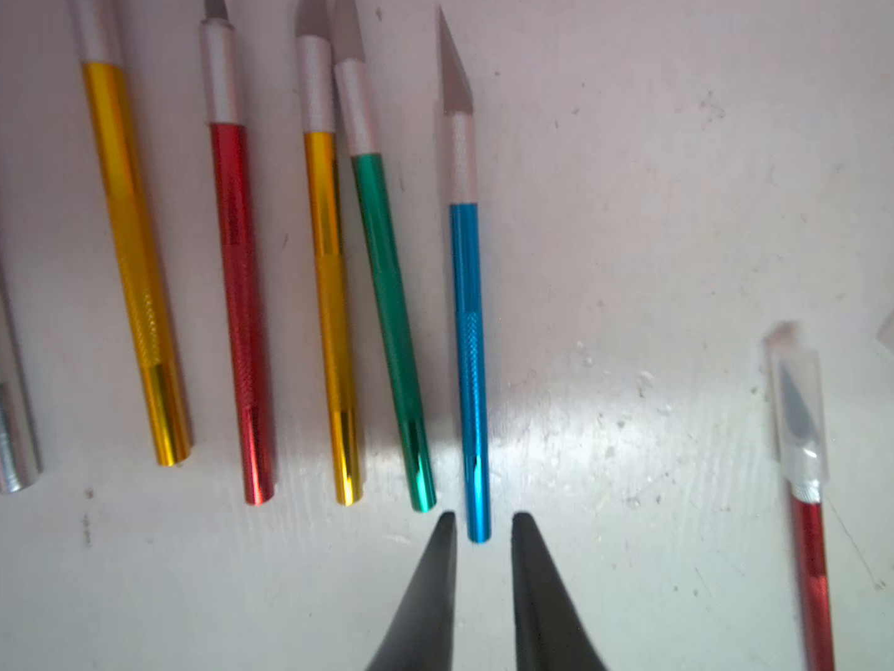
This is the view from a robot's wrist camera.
Question: After rotating the image 360 degrees, is the metallic red handle near (234,200) on the left or right of the translucent whitish plastic cap near (795,361)?
Answer: left

Question: Which edge of the image, left or right, should be trimmed inward to remove the translucent whitish plastic cap near (795,361) while keeping the metallic red handle near (234,200)?
Answer: right

